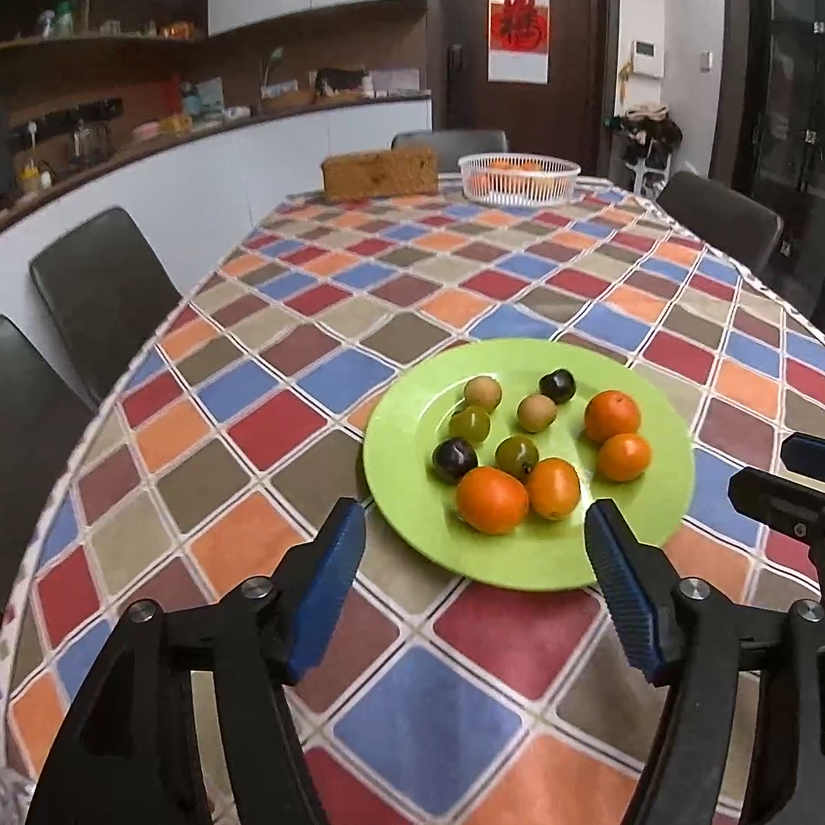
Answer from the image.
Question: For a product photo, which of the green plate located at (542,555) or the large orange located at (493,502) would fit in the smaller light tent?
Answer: the large orange

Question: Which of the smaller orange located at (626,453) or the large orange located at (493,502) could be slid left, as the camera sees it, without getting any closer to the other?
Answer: the large orange

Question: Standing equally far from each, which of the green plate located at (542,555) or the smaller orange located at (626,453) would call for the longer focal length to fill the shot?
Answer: the smaller orange

